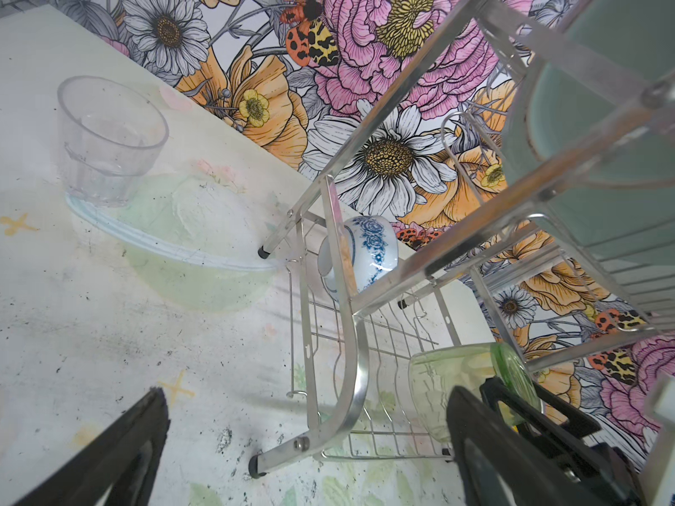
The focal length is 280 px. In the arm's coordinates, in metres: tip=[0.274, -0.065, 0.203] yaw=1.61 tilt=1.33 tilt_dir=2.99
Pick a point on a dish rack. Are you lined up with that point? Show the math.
Dish rack: pixel (444, 259)
Spot straight below the gripper: (141, 488)
Offset right in the image ≈ 0.074 m
Offset up in the image ≈ 0.079 m
Image right, in the arm's axes = (cos(yaw), sin(yaw)) = (cos(1.61), sin(1.61)) = (-0.039, 0.999)
Image up, in the arm's axes = (-sin(yaw), cos(yaw)) = (-0.999, -0.039)
Move = offset right * image right + offset up * image up = 0.074 * (-0.039, 0.999) + 0.079 * (-0.999, -0.039) = (-0.082, 0.071) m
Target = tip + move = (0.274, -0.065) + (-0.082, 0.071) = (0.192, 0.006) m
Length of the move = sqrt((-0.082)^2 + 0.071^2) = 0.108 m
Lined up (within 0.02 m)? 0.108 >= 0.02, so no
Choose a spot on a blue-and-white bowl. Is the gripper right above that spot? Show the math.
Blue-and-white bowl: pixel (371, 236)
Spot straight below the gripper: (141, 488)
Offset right in the image ≈ 0.123 m
Offset up in the image ≈ 0.194 m
Image right, in the arm's axes = (cos(yaw), sin(yaw)) = (cos(1.61), sin(1.61)) = (-0.039, 0.999)
Image up, in the arm's axes = (-sin(yaw), cos(yaw)) = (-0.999, -0.039)
Move = offset right * image right + offset up * image up = 0.123 * (-0.039, 0.999) + 0.194 * (-0.999, -0.039) = (-0.199, 0.115) m
Target = tip + move = (0.274, -0.065) + (-0.199, 0.115) = (0.075, 0.050) m
Length of the move = sqrt((-0.199)^2 + 0.115^2) = 0.230 m
Lined up (within 0.02 m)? 0.230 >= 0.02, so no
